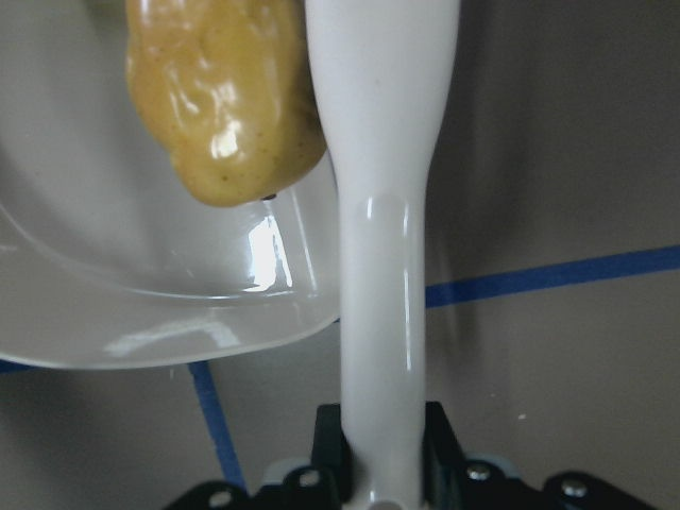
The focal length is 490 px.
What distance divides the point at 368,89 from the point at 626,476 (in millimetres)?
216

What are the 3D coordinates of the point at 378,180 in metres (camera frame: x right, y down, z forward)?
(0.009, -0.019, 0.124)

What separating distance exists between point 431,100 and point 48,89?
160mm

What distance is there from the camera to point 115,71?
0.191m

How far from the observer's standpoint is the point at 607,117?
0.594 feet

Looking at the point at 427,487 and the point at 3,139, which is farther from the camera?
the point at 3,139

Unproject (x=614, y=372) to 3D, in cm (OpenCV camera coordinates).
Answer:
(11.7, 4.9, 21.0)

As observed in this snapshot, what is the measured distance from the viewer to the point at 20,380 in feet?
0.810

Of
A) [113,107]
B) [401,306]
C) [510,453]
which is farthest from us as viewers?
[510,453]

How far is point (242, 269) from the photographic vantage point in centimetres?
20.9

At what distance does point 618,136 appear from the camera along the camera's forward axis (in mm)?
183

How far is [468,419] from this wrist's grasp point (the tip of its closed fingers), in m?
0.081

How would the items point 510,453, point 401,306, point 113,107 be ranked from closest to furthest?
point 401,306 → point 113,107 → point 510,453

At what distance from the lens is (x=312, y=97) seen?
0.439ft

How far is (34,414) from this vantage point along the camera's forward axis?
0.252m

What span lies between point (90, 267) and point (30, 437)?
113mm

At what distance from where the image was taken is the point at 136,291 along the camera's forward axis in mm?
218

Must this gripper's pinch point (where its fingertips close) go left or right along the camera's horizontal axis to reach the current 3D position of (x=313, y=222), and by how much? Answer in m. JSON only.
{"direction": "left", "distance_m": 0.023}

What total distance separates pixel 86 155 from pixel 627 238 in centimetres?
21.9

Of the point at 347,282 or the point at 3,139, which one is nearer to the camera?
the point at 347,282

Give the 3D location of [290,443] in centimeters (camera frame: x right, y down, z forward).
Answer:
(-2.5, 9.1, 24.0)

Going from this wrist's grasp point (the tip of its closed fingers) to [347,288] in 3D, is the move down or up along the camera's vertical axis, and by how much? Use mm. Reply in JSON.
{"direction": "up", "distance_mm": 49}

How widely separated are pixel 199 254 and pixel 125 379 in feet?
0.266

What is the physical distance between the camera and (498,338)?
0.694 feet

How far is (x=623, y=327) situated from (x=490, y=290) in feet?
0.187

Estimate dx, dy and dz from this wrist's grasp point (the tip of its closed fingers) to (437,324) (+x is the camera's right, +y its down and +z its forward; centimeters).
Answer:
(2.9, -2.9, 5.3)

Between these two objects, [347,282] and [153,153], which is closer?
[347,282]
